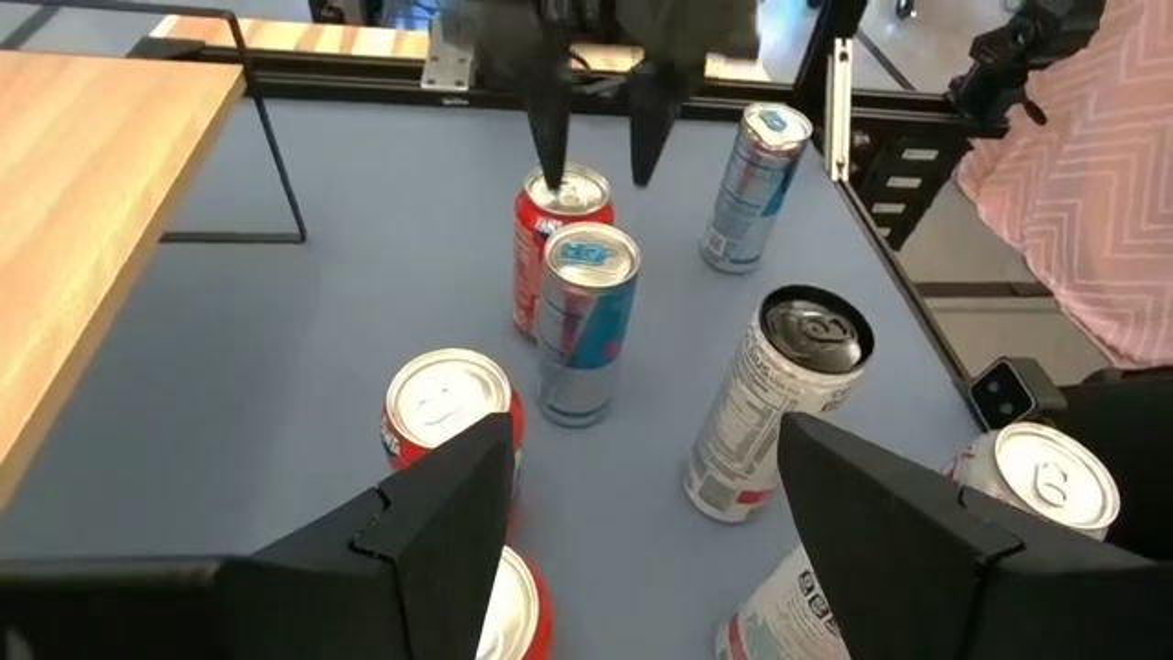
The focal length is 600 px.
**Could a parallel gripper set to 11 centimetres close around the blue Red Bull can at (587,321)?**
yes

**What's the camera's distance to the blue Red Bull can at (587,321)? Measure in centimeters. Say it as you would aloud.**
thirty-three centimetres

